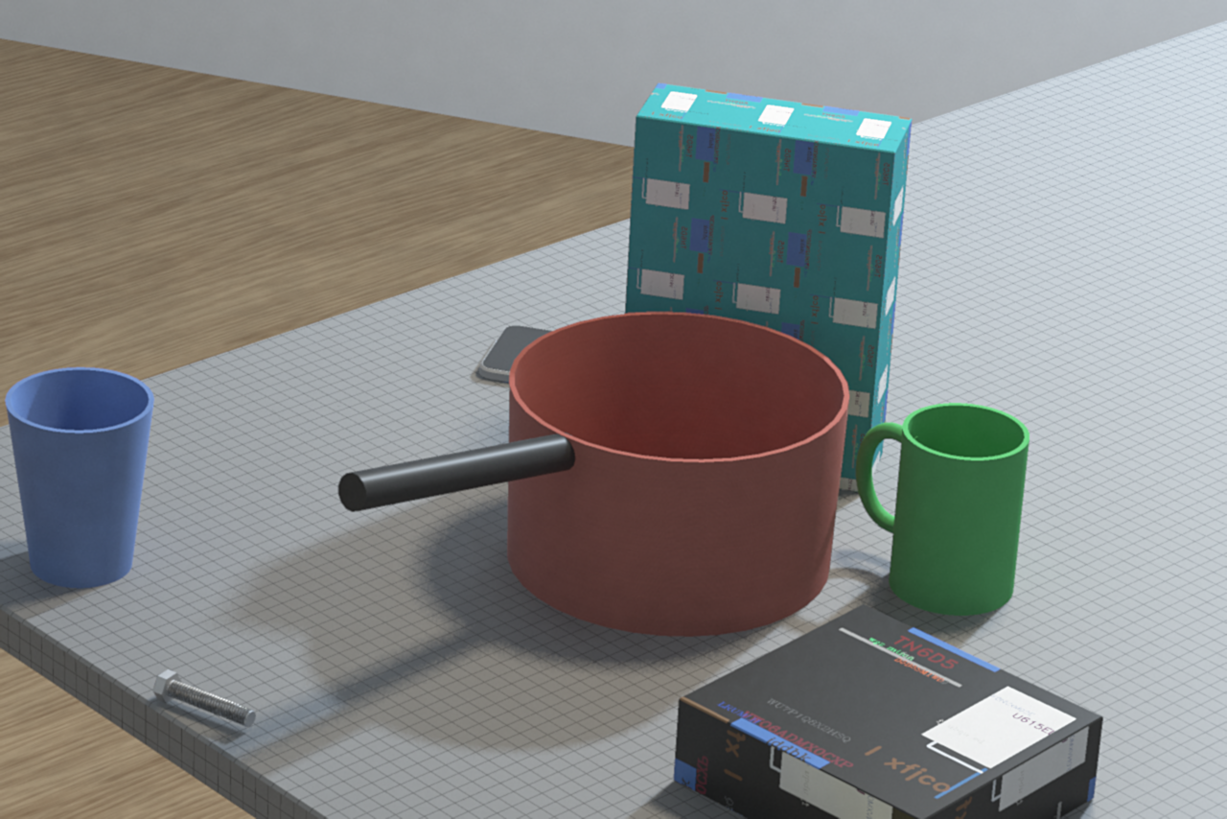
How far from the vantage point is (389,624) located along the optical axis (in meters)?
2.38

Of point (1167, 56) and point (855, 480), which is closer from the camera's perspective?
point (855, 480)

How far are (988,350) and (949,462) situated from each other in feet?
1.26

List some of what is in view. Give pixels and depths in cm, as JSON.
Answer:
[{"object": "cup", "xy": [80, 471], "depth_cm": 235.6}, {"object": "mug", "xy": [952, 505], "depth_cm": 239.2}]

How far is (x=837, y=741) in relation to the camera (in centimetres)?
218.5

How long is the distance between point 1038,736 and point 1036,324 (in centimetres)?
64.0

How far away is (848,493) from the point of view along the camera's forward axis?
8.389 feet

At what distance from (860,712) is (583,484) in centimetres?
23.9

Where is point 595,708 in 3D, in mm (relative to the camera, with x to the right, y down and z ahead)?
(-10, 167, 2307)

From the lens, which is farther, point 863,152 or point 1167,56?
point 1167,56

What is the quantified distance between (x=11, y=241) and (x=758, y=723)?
2639 mm

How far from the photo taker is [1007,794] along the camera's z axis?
2.17 meters

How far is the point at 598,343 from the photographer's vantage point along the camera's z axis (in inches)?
98.49

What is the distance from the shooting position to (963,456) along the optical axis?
2457 millimetres

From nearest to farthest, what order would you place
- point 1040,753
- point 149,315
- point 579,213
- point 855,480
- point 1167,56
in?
point 1040,753
point 855,480
point 1167,56
point 149,315
point 579,213

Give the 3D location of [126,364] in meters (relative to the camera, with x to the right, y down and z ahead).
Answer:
(-0.523, -0.048, 4.425)

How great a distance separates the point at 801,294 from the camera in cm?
251.1

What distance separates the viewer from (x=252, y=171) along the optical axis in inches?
193.42
